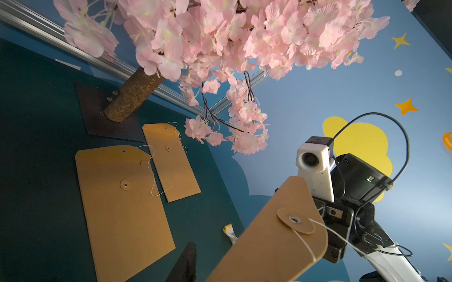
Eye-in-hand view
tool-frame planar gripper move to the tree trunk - 18.1 centimeters left and 5.6 centimeters up.
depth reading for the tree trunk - 34.7 centimeters.
